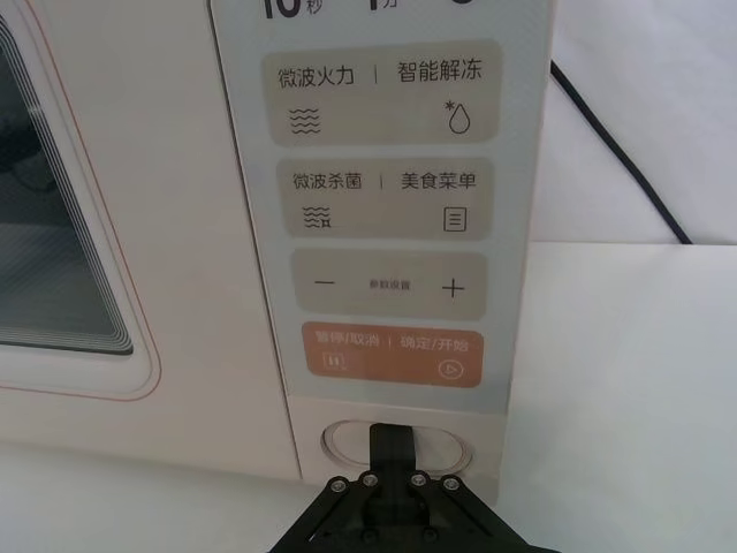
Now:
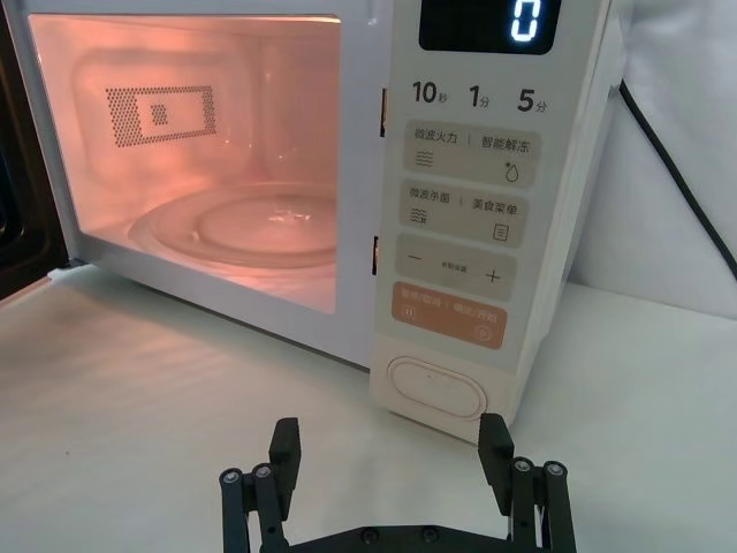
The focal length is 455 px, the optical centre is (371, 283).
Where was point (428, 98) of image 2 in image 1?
[289, 9]
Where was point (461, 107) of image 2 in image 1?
[350, 17]
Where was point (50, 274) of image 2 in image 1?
out of view
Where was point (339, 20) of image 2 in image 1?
out of view
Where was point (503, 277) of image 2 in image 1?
[469, 286]
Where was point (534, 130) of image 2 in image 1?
[487, 35]
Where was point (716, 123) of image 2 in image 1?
[614, 36]
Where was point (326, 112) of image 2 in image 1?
hidden
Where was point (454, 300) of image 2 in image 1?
[399, 332]
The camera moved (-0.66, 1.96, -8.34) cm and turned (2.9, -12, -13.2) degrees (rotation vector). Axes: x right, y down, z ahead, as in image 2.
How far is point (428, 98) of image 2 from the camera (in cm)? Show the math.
Match in image 1: (289, 9)
Lens distortion: small
With the camera's turn undone = (289, 9) rotated by (-2.9, 12, 13.2) degrees = (445, 39)
Parallax in y = 39 - 98 = -59 px
Pixels from centre = 39 - 283 = -244 px
Depth = (focal length · move down - pixels from centre · move ahead) / parallax = (455 · 1.96 - (-244) · (-8.34)) / (-59) = (891.8 - 2034.96) / (-59) = -1143.16 / (-59) = 19.4 cm
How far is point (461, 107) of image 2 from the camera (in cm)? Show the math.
Match in image 1: (350, 17)
Lens distortion: small
With the camera's turn undone = (350, 17) rotated by (-2.9, 12, 13.2) degrees = (504, 54)
Parallax in y = 54 - 107 = -53 px
Pixels from centre = 54 - 283 = -229 px
Depth = (focal length · move down - pixels from centre · move ahead) / parallax = (455 · 1.96 - (-229) · (-8.34)) / (-53) = (891.8 - 1909.86) / (-53) = -1018.06 / (-53) = 19.2 cm
